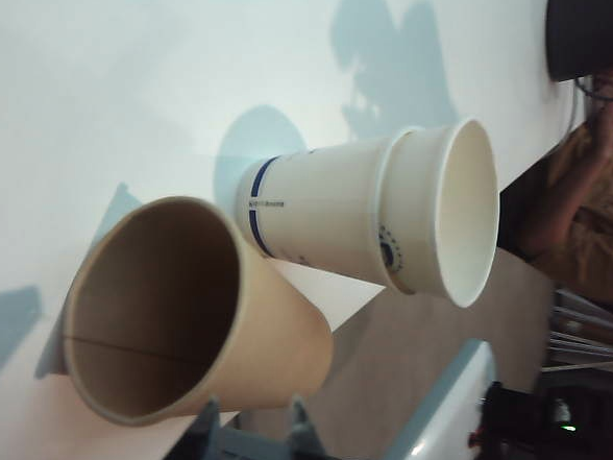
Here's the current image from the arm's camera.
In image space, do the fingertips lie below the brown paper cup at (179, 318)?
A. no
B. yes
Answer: B. yes
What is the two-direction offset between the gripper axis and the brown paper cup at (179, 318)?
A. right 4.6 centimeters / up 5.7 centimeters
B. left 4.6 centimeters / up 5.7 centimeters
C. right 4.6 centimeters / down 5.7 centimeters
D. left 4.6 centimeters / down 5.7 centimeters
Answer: D. left 4.6 centimeters / down 5.7 centimeters
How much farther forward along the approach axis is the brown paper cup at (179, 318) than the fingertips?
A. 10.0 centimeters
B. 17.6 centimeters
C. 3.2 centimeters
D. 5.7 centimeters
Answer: A. 10.0 centimeters
